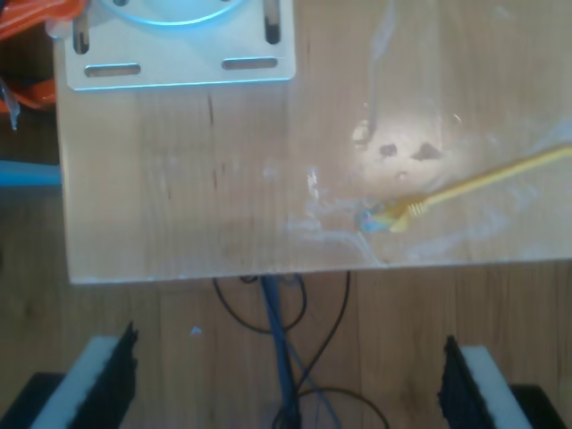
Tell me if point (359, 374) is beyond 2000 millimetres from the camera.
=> No.
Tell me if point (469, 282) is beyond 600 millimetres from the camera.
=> Yes.
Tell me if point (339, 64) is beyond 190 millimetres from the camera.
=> Yes.
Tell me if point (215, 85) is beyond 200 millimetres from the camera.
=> Yes.
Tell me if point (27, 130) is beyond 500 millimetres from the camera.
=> Yes.
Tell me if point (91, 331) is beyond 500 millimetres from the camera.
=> Yes.
